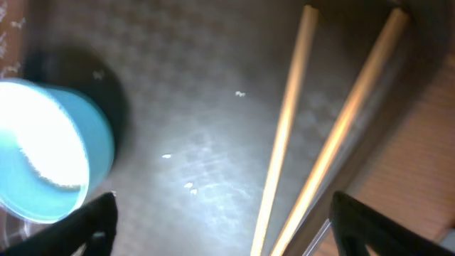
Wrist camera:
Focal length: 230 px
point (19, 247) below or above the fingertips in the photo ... Below
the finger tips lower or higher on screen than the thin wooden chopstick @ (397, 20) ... Lower
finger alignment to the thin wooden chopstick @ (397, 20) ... Right 11.0 cm; up 7.2 cm
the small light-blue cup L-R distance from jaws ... Left 17.5 cm
